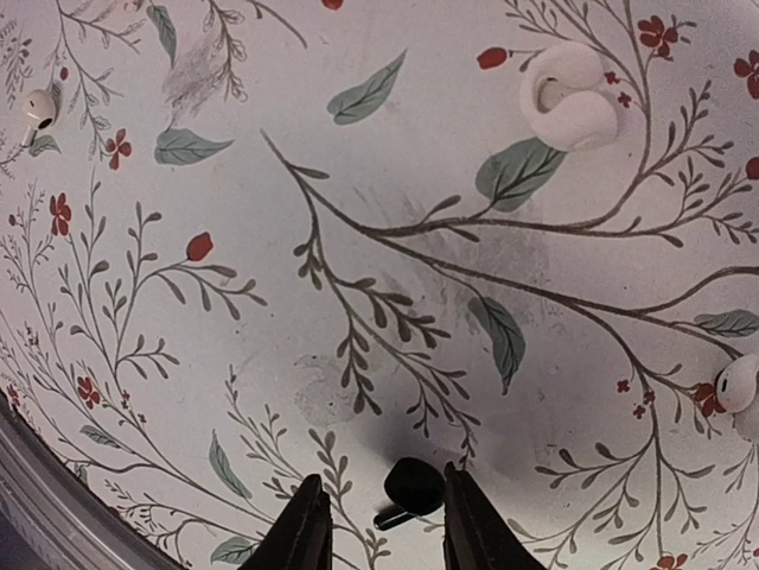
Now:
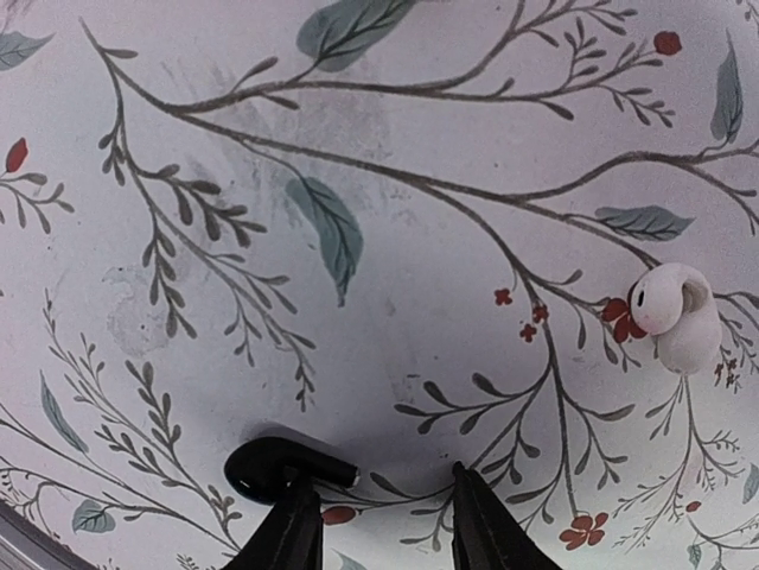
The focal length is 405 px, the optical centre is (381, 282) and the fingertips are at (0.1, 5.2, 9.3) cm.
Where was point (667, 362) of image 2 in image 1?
[741, 433]
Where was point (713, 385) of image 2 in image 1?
out of view
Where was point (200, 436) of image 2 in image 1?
[369, 490]
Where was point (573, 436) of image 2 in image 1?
[665, 490]
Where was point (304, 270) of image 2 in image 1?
[478, 367]
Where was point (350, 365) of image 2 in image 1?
[506, 437]
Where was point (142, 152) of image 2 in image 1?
[339, 264]
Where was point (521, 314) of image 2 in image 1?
[635, 398]
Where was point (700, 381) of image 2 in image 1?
out of view
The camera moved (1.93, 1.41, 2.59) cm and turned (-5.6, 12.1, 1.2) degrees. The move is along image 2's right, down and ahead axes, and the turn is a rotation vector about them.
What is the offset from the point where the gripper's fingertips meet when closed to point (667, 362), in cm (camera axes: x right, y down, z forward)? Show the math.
Same point in image 1: (741, 433)
Lens distortion: too large to triangulate
Estimated depth: about 7.8 cm
Right of the camera: about 6.7 cm
Down from the camera: about 1.9 cm
From the fingertips = (right, down, depth) - fingertips = (6.7, 1.9, 7.8) - (0.1, 5.2, 9.3) = (6.6, -3.3, -1.5) cm
Between the fingers? no
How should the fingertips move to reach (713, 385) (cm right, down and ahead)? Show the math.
Same point in image 1: out of view, so can't triangulate
Estimated depth: about 8.9 cm
Right of the camera: about 9.8 cm
Down from the camera: about 3.0 cm
From the fingertips = (right, down, depth) - fingertips = (9.8, 3.0, 8.9) - (0.1, 5.2, 9.3) = (9.7, -2.2, -0.4) cm
Between the fingers? no
